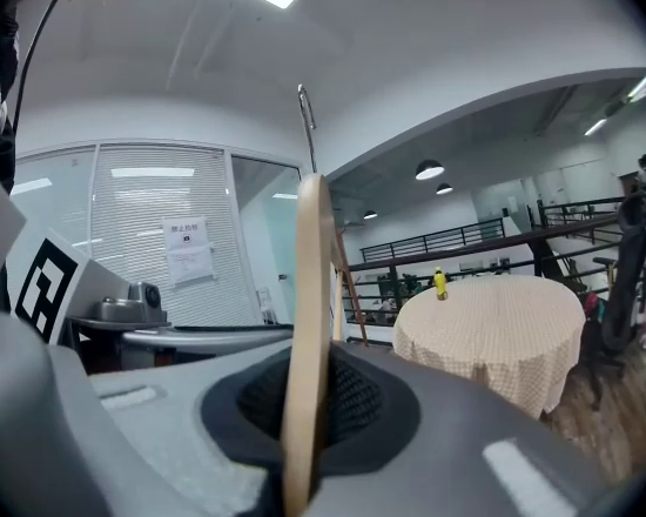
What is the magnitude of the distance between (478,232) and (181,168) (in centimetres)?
864.3

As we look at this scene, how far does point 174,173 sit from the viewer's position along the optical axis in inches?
43.37

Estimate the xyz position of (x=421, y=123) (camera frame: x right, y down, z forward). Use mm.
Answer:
(946, -1271, 1304)

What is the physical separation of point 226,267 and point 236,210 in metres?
0.525

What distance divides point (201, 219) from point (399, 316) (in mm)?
1647

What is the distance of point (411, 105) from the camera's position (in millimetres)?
1309

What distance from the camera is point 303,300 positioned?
0.084 m

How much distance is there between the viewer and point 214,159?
1.363 metres

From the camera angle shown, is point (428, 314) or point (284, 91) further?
point (284, 91)

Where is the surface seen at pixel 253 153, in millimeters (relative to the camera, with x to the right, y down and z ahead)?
(-758, -1140, 1660)

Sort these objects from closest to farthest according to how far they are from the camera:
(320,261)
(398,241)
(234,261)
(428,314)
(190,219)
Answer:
(320,261) < (428,314) < (190,219) < (234,261) < (398,241)

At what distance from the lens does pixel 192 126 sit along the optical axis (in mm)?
1186

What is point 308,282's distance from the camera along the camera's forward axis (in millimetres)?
87

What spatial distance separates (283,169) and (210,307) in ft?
5.814

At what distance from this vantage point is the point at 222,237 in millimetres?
1376

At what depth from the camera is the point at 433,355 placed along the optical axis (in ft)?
2.052

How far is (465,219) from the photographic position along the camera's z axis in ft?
19.222

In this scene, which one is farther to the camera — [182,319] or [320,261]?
[182,319]

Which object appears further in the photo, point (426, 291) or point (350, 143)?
point (350, 143)

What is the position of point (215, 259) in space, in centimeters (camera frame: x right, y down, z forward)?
(-87.8, 1.1, 131.2)

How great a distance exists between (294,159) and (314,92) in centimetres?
121.1

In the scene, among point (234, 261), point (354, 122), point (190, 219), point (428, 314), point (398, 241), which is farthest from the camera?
point (398, 241)

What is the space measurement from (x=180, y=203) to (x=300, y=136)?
1883 millimetres
